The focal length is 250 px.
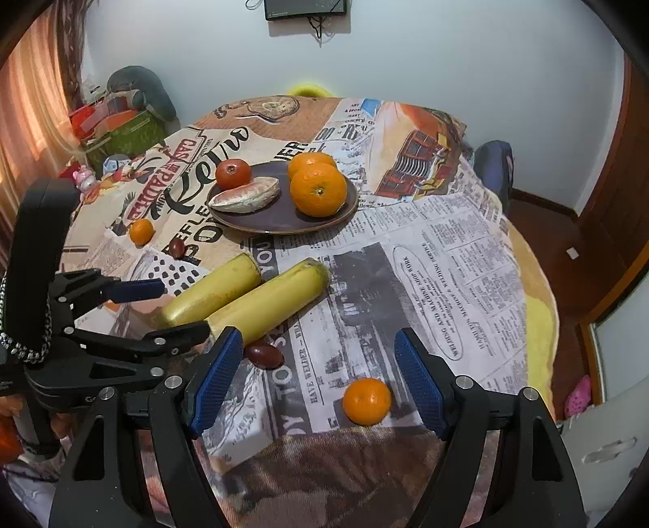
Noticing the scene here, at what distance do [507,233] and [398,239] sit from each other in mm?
176

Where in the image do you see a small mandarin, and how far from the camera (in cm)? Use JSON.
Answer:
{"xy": [367, 401], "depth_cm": 14.7}

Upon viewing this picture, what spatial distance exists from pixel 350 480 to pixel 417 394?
10.8 centimetres

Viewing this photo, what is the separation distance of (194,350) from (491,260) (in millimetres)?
322

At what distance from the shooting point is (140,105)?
1013mm

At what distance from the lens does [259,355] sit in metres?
0.18

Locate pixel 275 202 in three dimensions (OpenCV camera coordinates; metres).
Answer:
(-0.054, -0.087, 0.315)

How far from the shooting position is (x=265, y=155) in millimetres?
427

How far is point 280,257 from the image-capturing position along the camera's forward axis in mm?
255

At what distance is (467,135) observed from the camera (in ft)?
3.58

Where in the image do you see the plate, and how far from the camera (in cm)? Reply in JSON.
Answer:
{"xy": [279, 221], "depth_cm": 28.5}

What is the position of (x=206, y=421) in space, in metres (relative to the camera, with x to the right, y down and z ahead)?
(-0.036, 0.049, 0.064)

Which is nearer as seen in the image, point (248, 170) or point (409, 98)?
point (248, 170)

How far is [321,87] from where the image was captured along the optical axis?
1.07 meters

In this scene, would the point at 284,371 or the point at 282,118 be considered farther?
the point at 282,118

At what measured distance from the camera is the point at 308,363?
0.19 meters

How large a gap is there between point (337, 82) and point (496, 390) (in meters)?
1.39

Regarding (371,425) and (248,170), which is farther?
(248,170)

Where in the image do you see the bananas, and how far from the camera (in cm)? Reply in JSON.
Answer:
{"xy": [267, 301], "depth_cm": 18.9}

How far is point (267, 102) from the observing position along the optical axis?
1.763 ft
